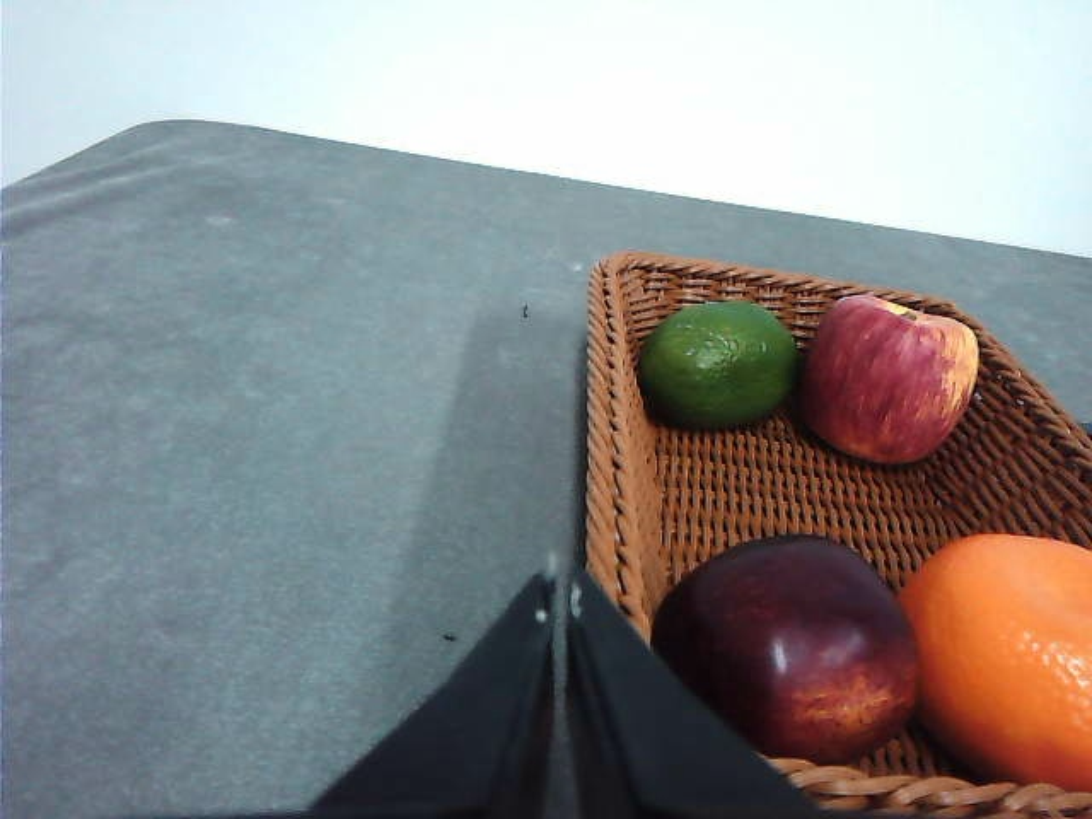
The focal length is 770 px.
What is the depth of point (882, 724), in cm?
19.3
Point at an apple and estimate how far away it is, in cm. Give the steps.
Position in the image: (889, 367)
Endpoints: (865, 457), (907, 310)
Span in pixels = sqrt((907 - 865)^2 + (457 - 310)^2) = 153 px
Actual span: about 6.6 cm
Distance = focal length * actual span / span in pixels = 770 * 6.6 / 153 = 33.2 cm
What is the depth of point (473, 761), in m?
0.07
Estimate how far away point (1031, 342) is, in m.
0.55
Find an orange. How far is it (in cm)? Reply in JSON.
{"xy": [999, 604], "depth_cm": 21.5}
